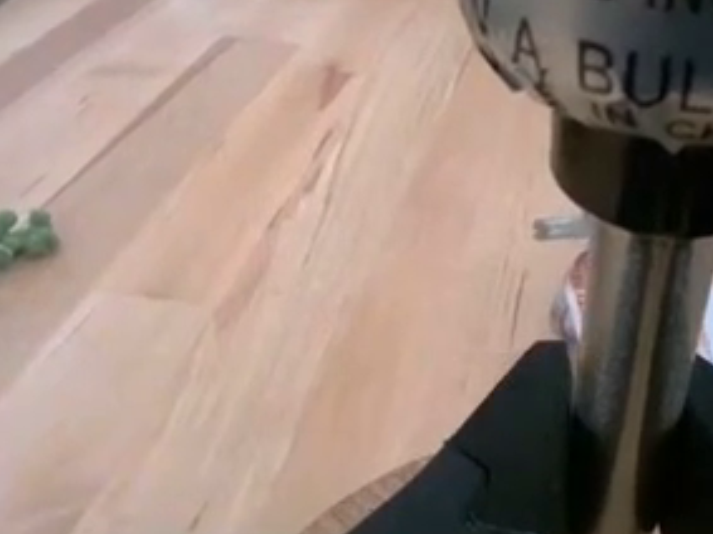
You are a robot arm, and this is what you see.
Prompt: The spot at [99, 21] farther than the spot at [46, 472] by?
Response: 21.6 centimeters.

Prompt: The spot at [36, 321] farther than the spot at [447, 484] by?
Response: 21.5 centimeters.

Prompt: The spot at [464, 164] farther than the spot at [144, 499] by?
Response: 11.1 centimeters.

